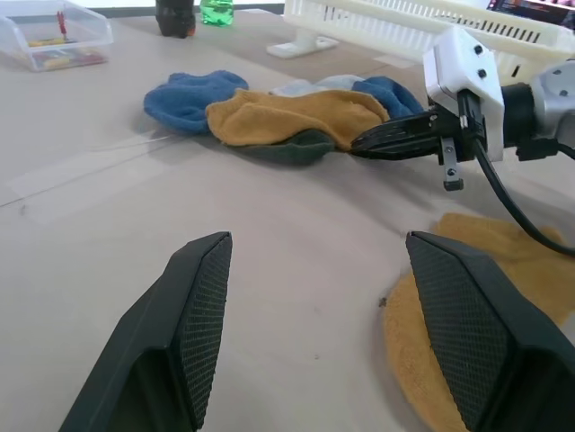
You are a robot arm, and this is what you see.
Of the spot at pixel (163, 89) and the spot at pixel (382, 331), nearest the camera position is the spot at pixel (382, 331).
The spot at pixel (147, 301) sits 68 mm from the camera.
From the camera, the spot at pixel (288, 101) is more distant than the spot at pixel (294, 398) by 179 mm.
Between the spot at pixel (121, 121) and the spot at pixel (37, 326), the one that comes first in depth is the spot at pixel (37, 326).
